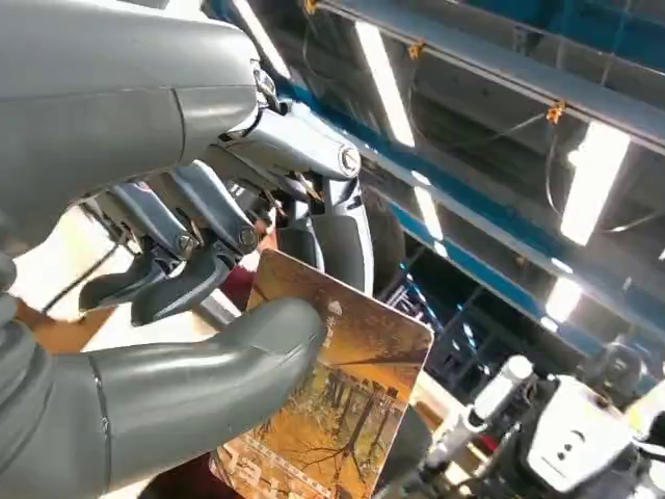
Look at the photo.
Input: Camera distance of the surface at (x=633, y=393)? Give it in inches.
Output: 64.0 inches.
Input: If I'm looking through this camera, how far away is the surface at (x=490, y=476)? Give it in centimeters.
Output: 174.7 centimeters.
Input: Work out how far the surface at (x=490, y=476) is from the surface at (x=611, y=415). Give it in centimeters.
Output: 49.3 centimeters.
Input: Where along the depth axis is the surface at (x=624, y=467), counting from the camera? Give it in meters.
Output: 1.566 meters.
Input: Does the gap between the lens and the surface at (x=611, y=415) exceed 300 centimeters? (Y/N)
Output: N.
